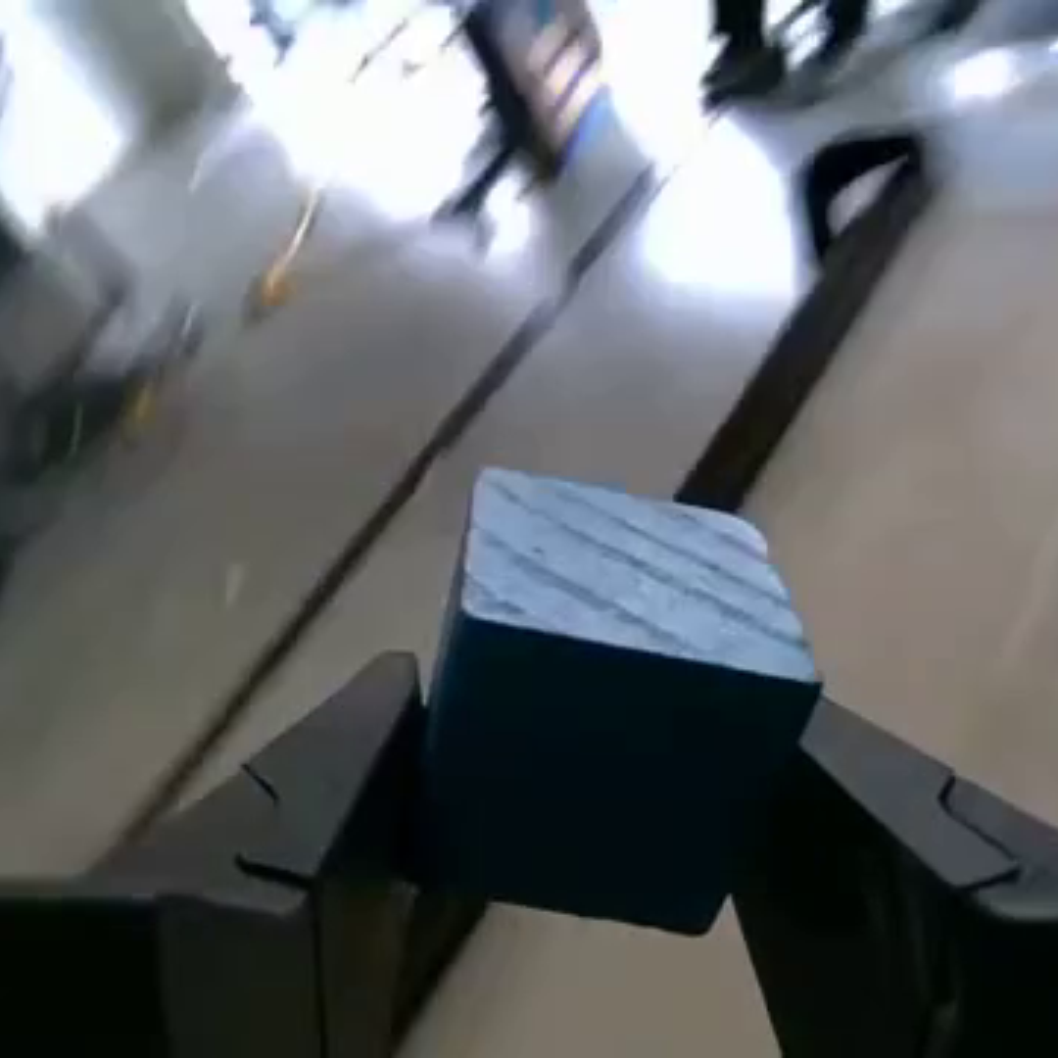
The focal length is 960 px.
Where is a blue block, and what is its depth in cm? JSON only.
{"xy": [624, 689], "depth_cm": 7.7}
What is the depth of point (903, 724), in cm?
31.6
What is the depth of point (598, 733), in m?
0.079
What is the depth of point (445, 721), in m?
0.082
